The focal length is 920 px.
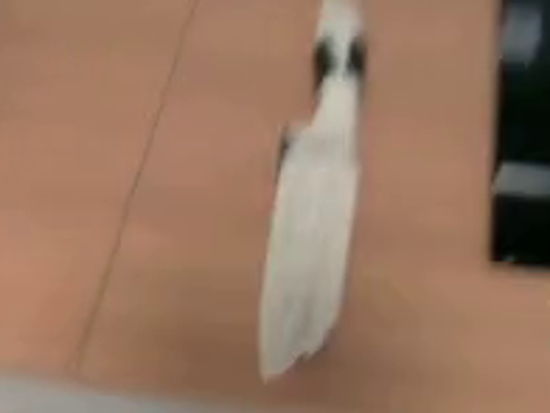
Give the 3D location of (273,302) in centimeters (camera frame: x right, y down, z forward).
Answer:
(-0.2, 4.8, 45.7)

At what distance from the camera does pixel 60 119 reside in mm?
549

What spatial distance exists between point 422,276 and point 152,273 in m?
0.138

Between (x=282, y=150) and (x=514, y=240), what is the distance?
0.135m

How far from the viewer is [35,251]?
19.13 inches

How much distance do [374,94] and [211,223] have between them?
133mm

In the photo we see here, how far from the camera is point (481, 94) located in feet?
1.835

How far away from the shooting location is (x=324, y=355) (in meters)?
0.447

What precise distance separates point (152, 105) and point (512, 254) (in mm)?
224

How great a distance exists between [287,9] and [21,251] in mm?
242

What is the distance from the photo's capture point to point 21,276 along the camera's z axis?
1.558 ft

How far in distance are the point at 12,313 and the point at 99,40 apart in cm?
20.9

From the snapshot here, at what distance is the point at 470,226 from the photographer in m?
0.498

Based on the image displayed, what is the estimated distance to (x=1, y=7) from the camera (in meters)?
0.616

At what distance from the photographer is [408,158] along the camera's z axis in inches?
20.76

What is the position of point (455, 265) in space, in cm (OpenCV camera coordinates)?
(9.1, 3.1, 48.1)

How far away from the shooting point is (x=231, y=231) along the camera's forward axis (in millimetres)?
495

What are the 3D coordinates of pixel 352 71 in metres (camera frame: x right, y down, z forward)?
(0.042, -0.076, 0.545)
